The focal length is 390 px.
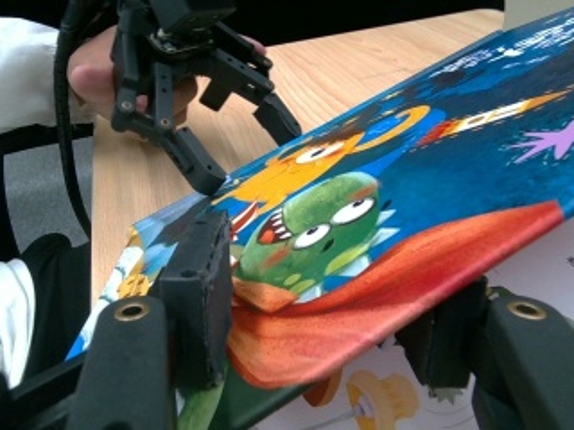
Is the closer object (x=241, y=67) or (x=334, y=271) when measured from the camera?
(x=334, y=271)

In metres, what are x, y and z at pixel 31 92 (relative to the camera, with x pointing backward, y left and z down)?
(-0.303, 0.204, -0.098)

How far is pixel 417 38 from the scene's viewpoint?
53.2cm

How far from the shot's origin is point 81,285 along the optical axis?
307 mm

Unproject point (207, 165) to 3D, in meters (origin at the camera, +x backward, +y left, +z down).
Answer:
(-0.219, 0.045, -0.028)

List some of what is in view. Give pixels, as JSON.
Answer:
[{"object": "book", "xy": [277, 181]}]

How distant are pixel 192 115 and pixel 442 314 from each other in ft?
1.19

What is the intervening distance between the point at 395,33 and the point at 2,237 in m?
0.57

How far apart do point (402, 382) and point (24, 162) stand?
161.4cm

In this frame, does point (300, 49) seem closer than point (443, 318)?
No

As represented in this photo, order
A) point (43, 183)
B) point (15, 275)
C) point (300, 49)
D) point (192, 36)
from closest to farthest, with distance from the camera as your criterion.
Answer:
point (192, 36)
point (15, 275)
point (300, 49)
point (43, 183)

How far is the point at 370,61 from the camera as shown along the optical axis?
1.572ft

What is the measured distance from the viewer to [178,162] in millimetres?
225

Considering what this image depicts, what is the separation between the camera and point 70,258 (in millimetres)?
329

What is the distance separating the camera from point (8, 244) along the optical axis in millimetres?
449

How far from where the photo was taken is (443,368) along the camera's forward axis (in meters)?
0.08

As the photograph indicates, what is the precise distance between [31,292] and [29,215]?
42.15 inches

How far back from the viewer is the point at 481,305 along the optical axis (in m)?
0.07
